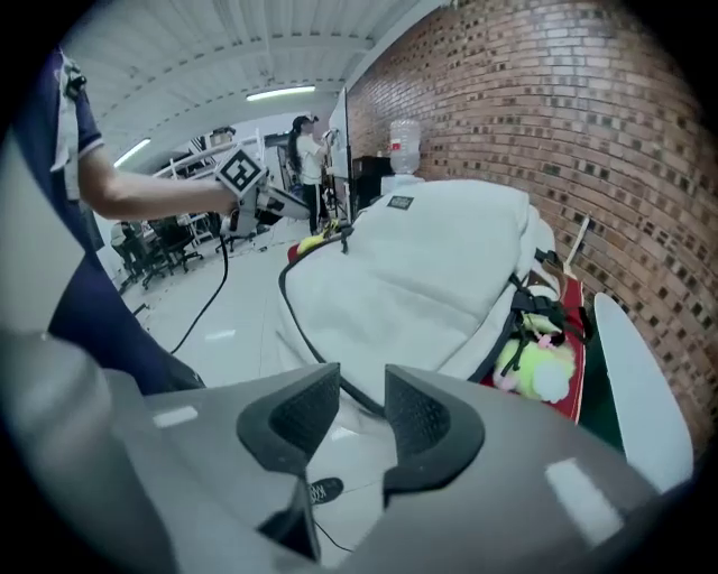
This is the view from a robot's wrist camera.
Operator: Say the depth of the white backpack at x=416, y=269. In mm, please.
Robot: Looks like 198 millimetres.
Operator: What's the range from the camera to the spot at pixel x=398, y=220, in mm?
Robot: That's 266 millimetres.
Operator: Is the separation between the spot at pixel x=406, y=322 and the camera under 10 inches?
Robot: yes
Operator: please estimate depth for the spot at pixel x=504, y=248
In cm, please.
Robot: Looks like 16.7 centimetres.
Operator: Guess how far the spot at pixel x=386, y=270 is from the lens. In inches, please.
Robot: Depth: 8.5 inches.
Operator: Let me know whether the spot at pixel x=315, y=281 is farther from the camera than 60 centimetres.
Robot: no
